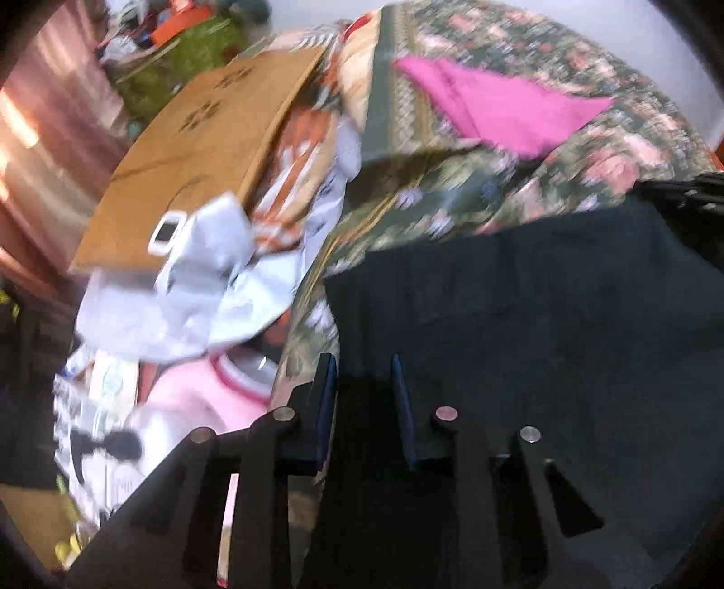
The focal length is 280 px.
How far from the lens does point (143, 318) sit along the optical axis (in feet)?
0.94

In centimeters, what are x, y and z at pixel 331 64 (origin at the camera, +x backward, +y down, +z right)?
(-43.1, -47.1, -6.7)

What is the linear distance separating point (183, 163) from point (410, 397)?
36.6 cm

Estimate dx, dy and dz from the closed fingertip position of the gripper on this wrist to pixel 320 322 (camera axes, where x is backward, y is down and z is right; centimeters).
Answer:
(-0.7, -2.0, -2.1)

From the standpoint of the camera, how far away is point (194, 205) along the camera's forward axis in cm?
24.0

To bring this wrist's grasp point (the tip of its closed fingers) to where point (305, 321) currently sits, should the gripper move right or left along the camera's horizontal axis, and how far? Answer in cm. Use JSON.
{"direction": "left", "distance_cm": 3.0}

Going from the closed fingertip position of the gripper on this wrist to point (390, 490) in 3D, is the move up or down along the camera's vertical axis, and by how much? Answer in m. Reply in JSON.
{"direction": "down", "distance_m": 0.039}

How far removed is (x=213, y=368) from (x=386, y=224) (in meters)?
0.19

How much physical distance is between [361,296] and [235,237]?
155 mm

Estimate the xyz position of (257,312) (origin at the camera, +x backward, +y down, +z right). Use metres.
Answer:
(-0.224, 0.017, -0.090)

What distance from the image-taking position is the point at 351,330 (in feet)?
0.40

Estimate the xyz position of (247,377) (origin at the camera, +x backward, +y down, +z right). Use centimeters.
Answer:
(-21.4, 7.2, -9.8)

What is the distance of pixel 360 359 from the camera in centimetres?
11.3

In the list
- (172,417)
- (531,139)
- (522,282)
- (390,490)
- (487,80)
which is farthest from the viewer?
(487,80)

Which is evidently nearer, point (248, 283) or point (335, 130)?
point (248, 283)

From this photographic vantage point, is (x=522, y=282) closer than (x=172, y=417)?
Yes

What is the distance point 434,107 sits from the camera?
0.23 m

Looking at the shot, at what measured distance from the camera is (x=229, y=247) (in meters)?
0.22

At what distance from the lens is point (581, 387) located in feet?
0.28

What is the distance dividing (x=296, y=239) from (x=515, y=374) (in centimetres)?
24.5

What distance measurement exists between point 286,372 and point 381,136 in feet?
0.63

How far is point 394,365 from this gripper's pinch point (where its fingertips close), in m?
0.03

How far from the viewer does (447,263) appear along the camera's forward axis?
0.406 ft

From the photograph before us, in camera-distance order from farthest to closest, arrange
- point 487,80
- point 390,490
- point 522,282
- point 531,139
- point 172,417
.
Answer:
point 487,80
point 531,139
point 172,417
point 522,282
point 390,490

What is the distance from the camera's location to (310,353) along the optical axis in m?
0.13

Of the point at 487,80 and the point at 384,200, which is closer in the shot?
the point at 384,200

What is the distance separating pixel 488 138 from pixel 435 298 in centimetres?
19.5
